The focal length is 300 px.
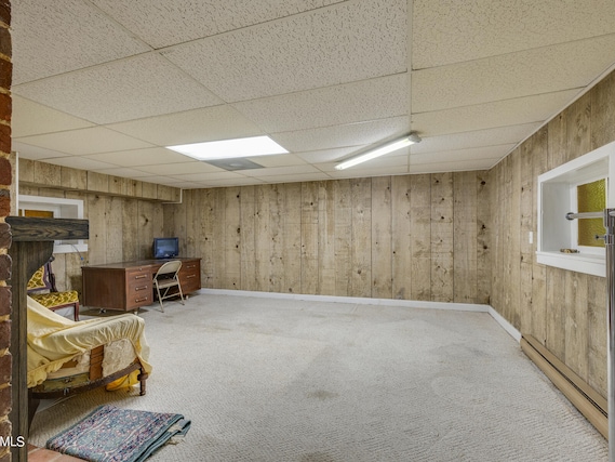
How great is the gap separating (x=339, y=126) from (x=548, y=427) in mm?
2531

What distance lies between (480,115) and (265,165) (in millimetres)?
2578

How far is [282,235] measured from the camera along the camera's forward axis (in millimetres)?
5583

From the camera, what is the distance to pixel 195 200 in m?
6.19

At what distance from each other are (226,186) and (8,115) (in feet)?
16.5

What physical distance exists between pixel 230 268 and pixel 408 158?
12.8 ft

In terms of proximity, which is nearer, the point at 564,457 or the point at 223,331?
the point at 564,457

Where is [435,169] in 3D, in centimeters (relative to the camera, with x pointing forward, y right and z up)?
(440, 189, 91)

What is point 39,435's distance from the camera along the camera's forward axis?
1835 mm

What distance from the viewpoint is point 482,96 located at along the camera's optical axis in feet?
6.63

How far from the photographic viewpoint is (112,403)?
2197 millimetres

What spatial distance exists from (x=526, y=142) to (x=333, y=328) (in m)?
2.95

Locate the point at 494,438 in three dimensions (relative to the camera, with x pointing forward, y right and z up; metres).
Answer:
(1.72, 1.09, -1.20)

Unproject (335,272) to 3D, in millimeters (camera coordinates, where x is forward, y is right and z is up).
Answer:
(5247, 498, -717)

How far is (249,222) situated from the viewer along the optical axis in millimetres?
5799

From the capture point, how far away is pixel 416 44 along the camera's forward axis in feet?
4.75

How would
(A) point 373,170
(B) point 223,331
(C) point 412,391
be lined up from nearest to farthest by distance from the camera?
(C) point 412,391
(B) point 223,331
(A) point 373,170

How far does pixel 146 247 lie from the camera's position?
6002mm

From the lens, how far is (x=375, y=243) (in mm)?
5008

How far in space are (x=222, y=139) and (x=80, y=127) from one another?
115cm

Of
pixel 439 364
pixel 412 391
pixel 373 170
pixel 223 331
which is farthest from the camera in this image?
pixel 373 170

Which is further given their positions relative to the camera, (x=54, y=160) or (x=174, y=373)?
(x=54, y=160)

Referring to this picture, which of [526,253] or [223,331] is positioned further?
[223,331]
